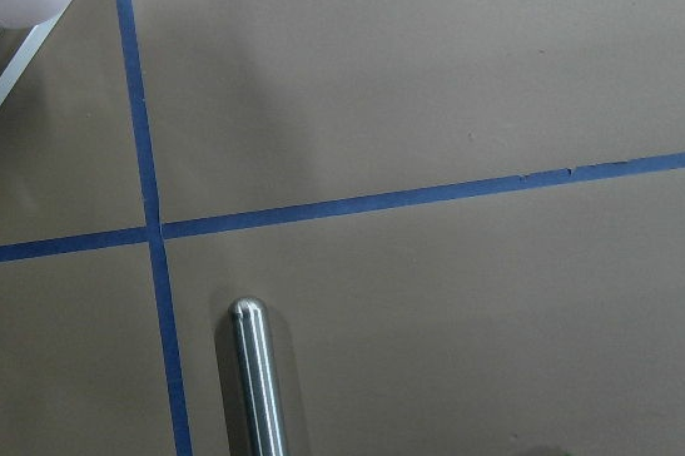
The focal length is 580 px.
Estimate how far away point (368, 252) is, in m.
0.366
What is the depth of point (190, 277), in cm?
36.3
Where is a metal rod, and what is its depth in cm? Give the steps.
Position in the image: (249, 315)
Edges: (248, 411), (279, 406)
Size in the image = √((279 - 248)² + (411 - 406)²) = 31 px
True size ≈ 1.8 cm
Depth = focal length × true size / size in the image = 580 × 1.8 / 31 = 33.7 cm
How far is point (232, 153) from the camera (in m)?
0.366
